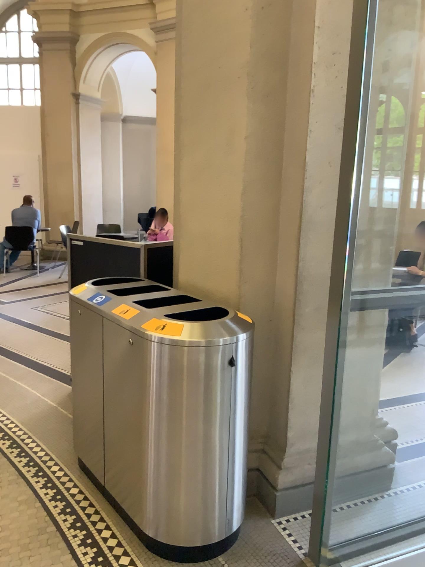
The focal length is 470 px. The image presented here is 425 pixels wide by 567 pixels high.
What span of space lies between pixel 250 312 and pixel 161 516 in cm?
99

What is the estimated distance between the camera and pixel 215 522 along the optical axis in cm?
195

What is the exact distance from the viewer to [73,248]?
3303 mm

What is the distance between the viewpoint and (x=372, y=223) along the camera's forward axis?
2.29m

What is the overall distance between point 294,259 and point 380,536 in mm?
1331

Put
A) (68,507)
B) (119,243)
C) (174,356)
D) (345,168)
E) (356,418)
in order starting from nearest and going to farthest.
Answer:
(345,168) → (174,356) → (68,507) → (356,418) → (119,243)

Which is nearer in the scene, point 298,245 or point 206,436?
point 206,436

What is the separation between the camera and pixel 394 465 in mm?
2713

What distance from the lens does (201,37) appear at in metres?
2.33

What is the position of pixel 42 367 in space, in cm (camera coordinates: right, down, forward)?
(-143, 72, 396)

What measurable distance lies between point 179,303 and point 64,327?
3.03 metres

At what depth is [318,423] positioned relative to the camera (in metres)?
1.93

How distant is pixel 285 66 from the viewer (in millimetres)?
2129

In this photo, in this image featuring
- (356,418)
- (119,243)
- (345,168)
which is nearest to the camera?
(345,168)

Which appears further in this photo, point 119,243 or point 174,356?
point 119,243

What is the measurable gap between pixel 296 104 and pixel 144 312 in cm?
113

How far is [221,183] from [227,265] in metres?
0.40

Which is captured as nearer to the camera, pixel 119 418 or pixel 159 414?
pixel 159 414

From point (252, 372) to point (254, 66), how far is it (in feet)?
4.79

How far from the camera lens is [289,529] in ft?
7.17

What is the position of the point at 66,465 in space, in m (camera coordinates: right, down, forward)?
(-0.81, 1.02, 2.62)

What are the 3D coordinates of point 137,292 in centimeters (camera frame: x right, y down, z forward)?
(-39, 5, 241)

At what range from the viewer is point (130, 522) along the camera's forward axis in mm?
2186
